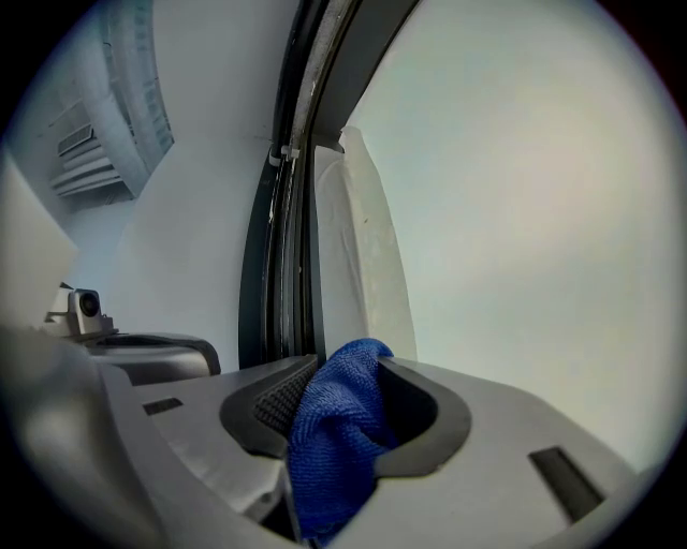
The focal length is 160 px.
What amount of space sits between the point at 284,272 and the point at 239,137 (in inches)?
14.37

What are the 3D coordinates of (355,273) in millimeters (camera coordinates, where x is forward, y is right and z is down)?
(162, 11, 0)

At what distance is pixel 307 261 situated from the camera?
150 millimetres

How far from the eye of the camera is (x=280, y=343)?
126mm

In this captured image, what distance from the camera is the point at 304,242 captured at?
0.512 feet

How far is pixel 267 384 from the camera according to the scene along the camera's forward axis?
2.38 inches

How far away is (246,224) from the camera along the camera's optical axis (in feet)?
0.719

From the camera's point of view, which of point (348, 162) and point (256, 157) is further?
point (256, 157)

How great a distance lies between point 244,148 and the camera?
0.837 ft

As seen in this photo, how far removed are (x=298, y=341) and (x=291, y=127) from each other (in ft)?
0.811

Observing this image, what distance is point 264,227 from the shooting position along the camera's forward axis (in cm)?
18.8

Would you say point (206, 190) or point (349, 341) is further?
point (206, 190)

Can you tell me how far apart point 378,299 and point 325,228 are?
8.9 cm

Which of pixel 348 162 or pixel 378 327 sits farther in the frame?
pixel 348 162

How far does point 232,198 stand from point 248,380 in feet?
0.898

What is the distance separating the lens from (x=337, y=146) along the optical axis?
21.9 cm

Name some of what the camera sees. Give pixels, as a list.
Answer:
- blue cloth [338, 429]

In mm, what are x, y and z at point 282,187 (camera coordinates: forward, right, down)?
(172, -73, -104)
